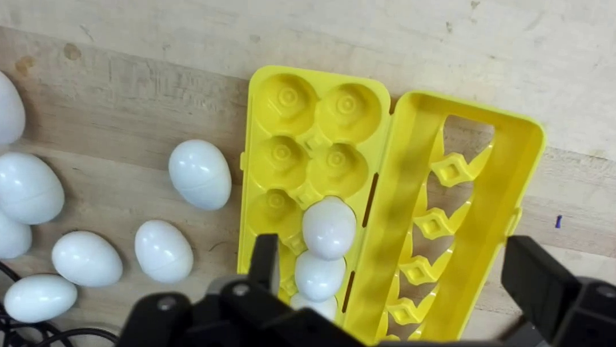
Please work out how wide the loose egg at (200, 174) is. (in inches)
~2 inches
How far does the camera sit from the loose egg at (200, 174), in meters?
~0.32 meters
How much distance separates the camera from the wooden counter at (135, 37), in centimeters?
~31 centimeters
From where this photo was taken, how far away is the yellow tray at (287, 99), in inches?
~13 inches
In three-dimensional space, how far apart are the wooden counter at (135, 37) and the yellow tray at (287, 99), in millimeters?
~120 millimeters
